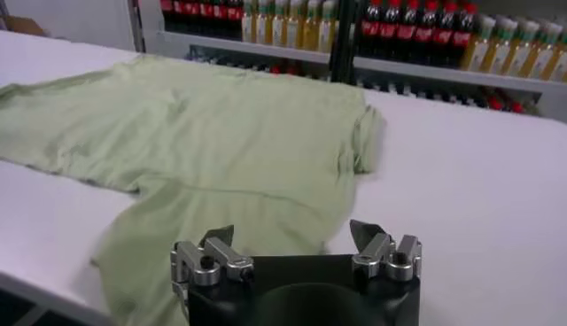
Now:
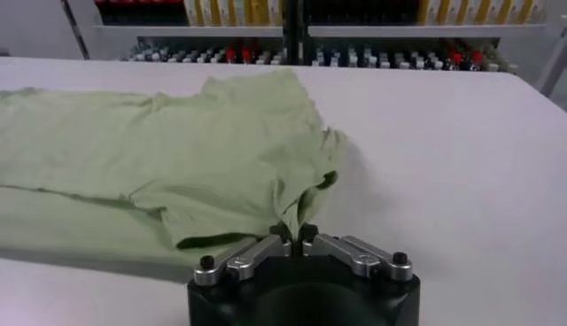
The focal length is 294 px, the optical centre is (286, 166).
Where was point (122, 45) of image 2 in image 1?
[177, 51]
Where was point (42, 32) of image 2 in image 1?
[105, 31]
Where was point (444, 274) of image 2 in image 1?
[499, 283]
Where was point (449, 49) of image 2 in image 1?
[489, 97]
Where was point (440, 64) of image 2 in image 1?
hidden
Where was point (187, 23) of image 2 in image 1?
[240, 39]
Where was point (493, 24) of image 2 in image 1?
[537, 79]
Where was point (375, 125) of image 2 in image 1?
[426, 147]
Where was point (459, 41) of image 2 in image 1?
[499, 91]
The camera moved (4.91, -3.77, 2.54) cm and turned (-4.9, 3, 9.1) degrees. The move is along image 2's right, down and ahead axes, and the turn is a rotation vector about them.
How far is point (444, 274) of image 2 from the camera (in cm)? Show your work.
Same point in image 1: (499, 283)
Lens distortion: small
With the camera's turn undone = (499, 283) rotated by (4.9, -3, -9.1) degrees = (484, 220)
Parallax in y = 220 - 274 = -54 px
Pixels from centre = 220 - 166 = 54 px
Depth = (focal length * move down - pixels from centre * move ahead) / parallax = (294 * (-3.77) - 54 * 2.54) / (-54) = (-1108.38 - 137.16) / (-54) = -1245.54 / (-54) = 23.1 cm
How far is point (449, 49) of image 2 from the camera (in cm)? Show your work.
Same point in image 1: (489, 97)
Lens distortion: small
With the camera's turn undone = (489, 97) rotated by (4.9, -3, -9.1) degrees = (457, 42)
Parallax in x = 457 - 449 = 8 px, too small to triangulate
Depth ≈ 130.7 cm
